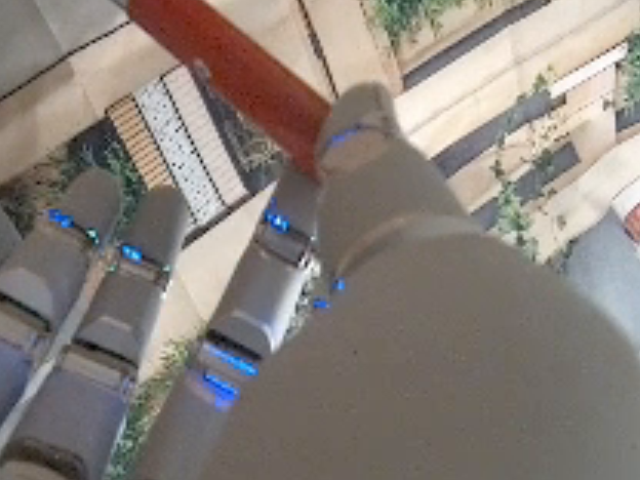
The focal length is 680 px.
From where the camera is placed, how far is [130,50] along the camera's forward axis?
61.8 cm

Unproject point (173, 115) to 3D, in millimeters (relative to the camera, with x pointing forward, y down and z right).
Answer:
(642, -103, -137)

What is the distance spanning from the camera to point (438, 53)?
81.6 centimetres

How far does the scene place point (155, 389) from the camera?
0.63 m

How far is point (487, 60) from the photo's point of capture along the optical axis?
2.786 ft

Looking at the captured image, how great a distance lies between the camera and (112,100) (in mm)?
606

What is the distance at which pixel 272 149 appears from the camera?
0.70 m

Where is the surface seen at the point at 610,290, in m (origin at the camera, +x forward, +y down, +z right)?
(0.944, 0.068, 0.382)

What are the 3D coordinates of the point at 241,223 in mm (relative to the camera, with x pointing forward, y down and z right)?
(680, -13, -80)

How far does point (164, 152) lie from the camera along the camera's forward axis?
63.5cm

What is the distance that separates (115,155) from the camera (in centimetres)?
60.9

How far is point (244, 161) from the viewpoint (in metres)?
0.69

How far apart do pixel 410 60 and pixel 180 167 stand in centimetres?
30.0

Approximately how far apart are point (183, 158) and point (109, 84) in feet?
0.29
